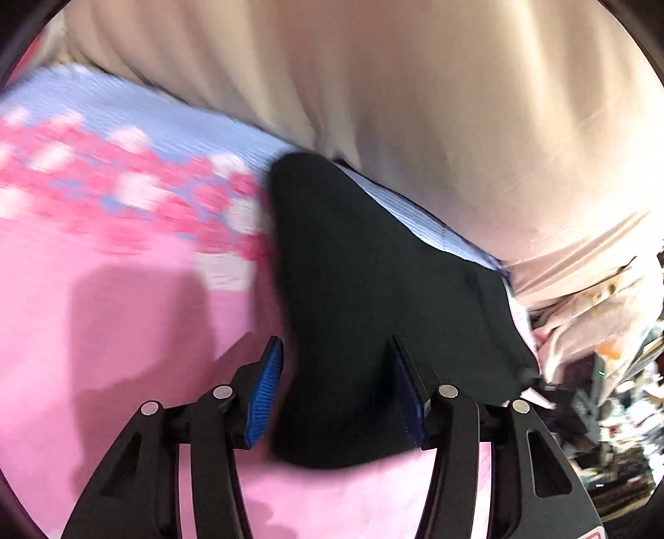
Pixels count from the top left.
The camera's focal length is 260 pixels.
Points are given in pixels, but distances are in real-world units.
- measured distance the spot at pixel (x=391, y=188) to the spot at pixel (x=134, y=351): 30.8 centimeters
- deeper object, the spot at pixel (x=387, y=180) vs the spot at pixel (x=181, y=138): the spot at pixel (x=387, y=180)
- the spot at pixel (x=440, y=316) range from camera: 18.8 centimeters
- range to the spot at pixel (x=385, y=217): 20.2 centimeters
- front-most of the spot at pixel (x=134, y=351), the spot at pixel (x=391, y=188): the spot at pixel (x=134, y=351)
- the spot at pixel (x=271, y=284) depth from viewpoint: 15.4 centimeters
